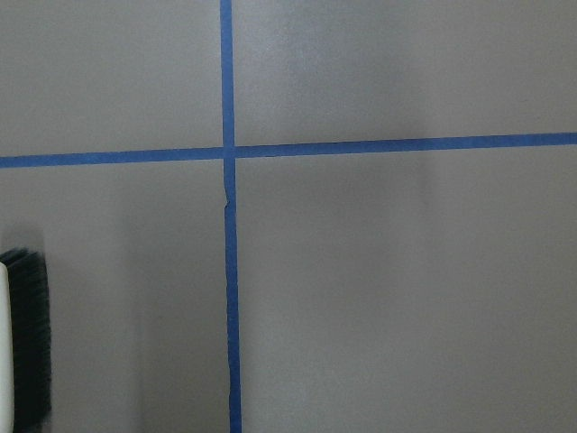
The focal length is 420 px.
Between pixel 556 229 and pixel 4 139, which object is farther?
pixel 4 139

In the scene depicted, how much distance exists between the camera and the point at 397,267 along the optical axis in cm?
34.4

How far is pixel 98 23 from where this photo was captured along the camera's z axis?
36.4cm

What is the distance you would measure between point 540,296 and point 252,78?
0.297 meters

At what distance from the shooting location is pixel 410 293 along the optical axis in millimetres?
342

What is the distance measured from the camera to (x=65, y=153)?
36.1 cm

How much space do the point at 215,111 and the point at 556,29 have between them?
29.2cm

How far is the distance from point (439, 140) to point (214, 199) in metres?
0.195

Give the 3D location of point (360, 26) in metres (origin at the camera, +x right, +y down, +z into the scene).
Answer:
(0.059, -0.159, 0.352)

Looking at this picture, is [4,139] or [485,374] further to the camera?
[4,139]

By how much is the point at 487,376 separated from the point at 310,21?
0.328 metres

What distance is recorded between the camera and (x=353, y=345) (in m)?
0.343

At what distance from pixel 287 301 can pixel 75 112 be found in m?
0.246

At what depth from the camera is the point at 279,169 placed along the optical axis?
13.83 inches

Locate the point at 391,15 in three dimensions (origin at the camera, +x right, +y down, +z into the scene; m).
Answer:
(0.086, -0.168, 0.351)

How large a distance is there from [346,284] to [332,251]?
30 millimetres

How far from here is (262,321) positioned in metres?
0.348

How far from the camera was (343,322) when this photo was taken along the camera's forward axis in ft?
1.130

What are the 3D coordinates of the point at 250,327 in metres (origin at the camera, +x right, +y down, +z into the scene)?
(-0.033, 0.093, 0.348)

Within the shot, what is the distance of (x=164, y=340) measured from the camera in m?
0.351

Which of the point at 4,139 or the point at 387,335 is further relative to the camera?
the point at 4,139
